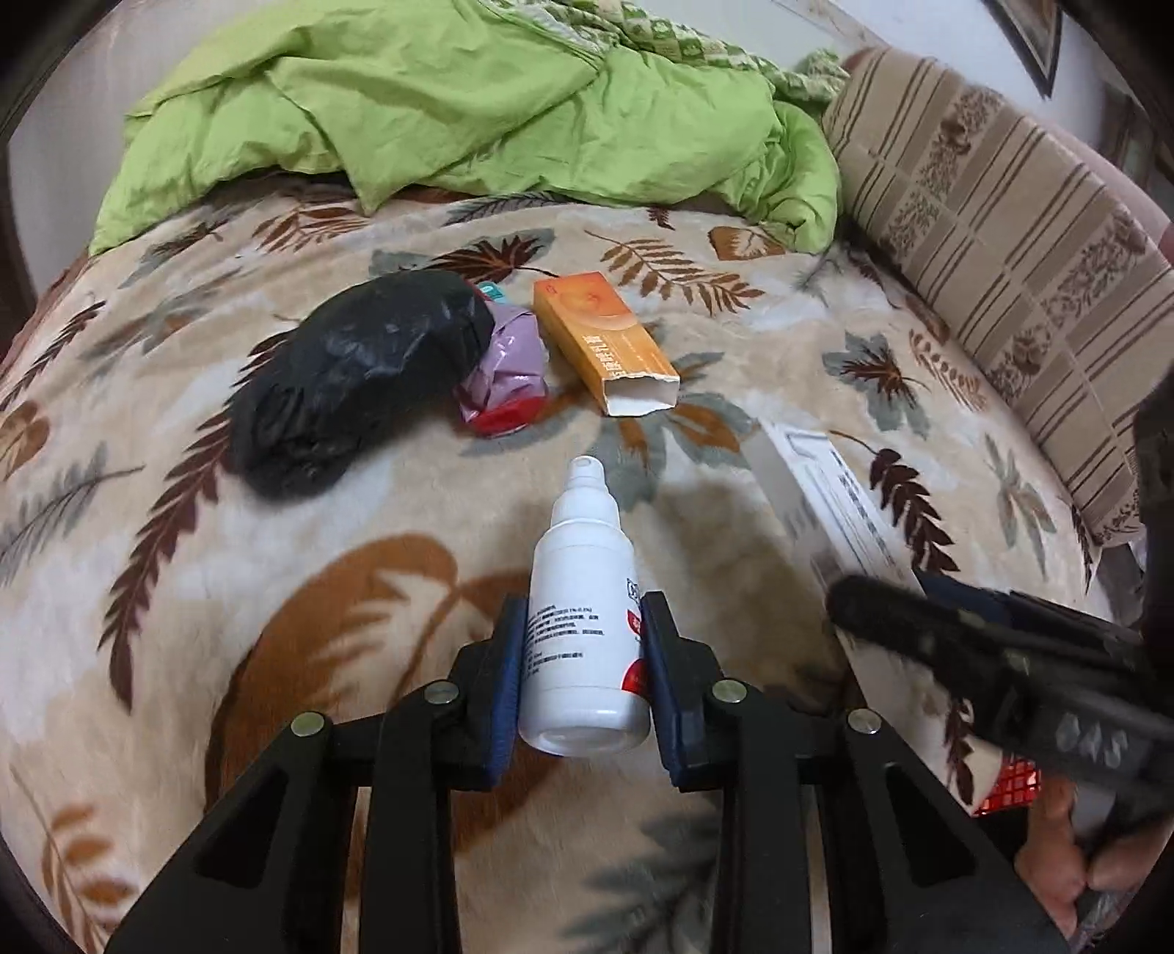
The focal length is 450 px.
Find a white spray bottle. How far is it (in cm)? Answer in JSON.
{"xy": [585, 704], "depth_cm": 8.2}
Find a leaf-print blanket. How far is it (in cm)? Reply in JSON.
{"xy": [365, 588], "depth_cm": 14.6}
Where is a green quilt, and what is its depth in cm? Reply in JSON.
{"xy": [596, 100], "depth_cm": 40.6}
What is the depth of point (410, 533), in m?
0.165
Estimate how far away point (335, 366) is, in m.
0.133
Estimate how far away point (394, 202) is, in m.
0.364
